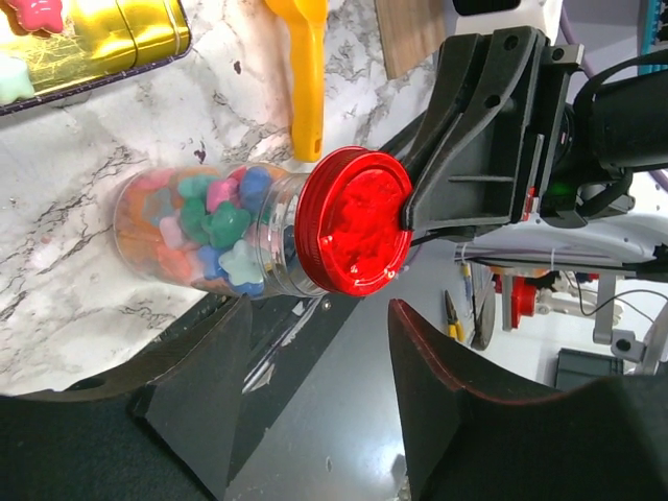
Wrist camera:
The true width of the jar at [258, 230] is 6.9 centimeters.
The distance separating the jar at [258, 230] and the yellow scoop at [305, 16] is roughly 21.2 centimeters.
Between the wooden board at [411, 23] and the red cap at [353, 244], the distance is 50.6 centimeters.
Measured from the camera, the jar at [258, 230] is 19.3 centimeters away.
